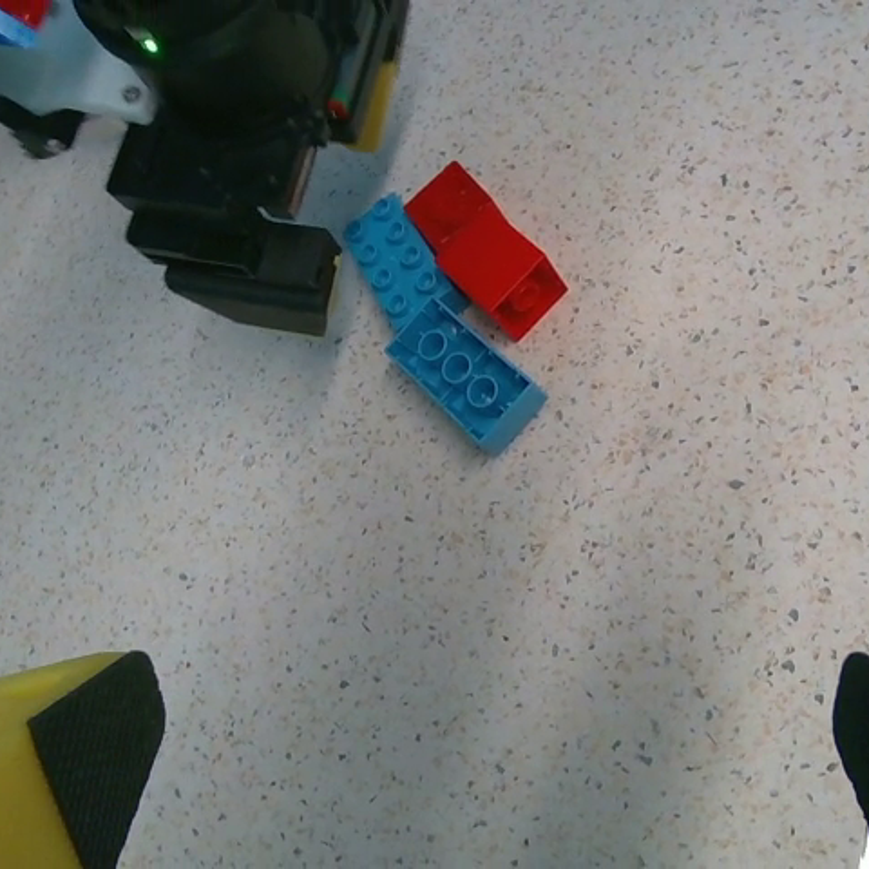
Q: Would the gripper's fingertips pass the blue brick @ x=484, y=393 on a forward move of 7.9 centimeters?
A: No
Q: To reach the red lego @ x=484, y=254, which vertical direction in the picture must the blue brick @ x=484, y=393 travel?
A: Up
